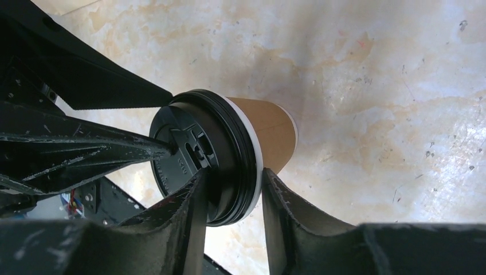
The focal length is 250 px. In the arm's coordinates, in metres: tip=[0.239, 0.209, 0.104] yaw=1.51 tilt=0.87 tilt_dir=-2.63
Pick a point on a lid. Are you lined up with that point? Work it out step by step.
Lid: at (229, 144)
Going straight down, the gripper lands at: (236, 173)
Gap right in the image ≈ 0.002 m
Gap up in the image ≈ 0.020 m
Image right, in the arm's axes = (cos(yaw), sin(yaw)) = (cos(1.51), sin(1.51)) = (0.061, 0.998)
Image up, in the arm's axes = (-sin(yaw), cos(yaw)) = (-0.998, 0.061)
Move = gap right × image right + gap up × image up = 0.002 × (0.061, 0.998) + 0.020 × (-0.998, 0.061) = (-0.020, 0.003) m
Target = tip + move = (0.239, 0.209) + (-0.020, 0.003) = (0.219, 0.212) m
Length of the move = √((-0.020)² + 0.003²) = 0.02022 m
Lined up (within 0.02 m)? 0.02022 ≥ 0.02, so no
